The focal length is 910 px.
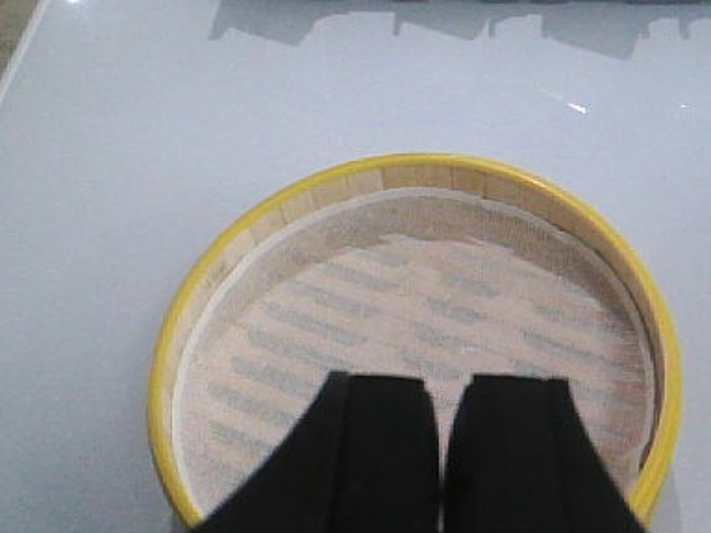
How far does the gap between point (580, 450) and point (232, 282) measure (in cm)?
35.5

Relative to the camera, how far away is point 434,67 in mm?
565

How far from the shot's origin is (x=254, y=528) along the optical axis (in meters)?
0.082

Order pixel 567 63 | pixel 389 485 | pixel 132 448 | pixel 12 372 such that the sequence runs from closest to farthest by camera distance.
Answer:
pixel 389 485
pixel 132 448
pixel 12 372
pixel 567 63

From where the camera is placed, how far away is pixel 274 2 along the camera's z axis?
61.9 cm

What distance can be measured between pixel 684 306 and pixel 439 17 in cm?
25.9

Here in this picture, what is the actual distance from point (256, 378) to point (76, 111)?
0.247m

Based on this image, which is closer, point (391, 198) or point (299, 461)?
point (299, 461)

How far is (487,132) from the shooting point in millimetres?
529

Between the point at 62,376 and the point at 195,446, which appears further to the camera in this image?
the point at 62,376

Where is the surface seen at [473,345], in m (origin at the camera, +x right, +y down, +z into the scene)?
(0.055, 0.037, 0.423)

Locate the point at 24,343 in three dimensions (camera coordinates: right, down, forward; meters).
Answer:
(-0.168, 0.039, 0.488)

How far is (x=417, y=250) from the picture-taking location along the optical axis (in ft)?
1.496

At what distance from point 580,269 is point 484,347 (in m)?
0.059

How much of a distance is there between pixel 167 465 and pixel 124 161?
239mm

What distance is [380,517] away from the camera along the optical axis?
0.285 feet

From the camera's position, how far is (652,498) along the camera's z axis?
0.335 meters

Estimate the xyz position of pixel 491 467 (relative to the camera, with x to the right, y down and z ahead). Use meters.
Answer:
(0.014, 0.021, 0.094)

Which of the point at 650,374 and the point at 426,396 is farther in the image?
the point at 650,374

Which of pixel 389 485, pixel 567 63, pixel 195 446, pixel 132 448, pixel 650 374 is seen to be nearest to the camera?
pixel 389 485

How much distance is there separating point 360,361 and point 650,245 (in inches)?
6.65

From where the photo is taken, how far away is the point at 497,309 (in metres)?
0.430

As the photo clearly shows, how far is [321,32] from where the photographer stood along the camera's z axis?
1.957 ft
